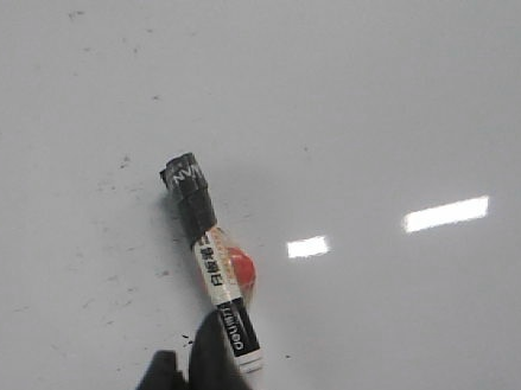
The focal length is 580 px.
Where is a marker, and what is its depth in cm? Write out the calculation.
Pixel: (183, 177)
Edge pixels: (180, 157), (263, 362)
Apparent span = sqrt((263 - 180)^2 + (362 - 157)^2) = 221 px
True span: about 11.7 cm
Distance = focal length * true span / apparent span = 580 * 11.7 / 221 = 30.7 cm
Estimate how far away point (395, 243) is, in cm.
31.1
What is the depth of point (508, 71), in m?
0.311
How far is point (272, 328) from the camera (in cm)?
31.6
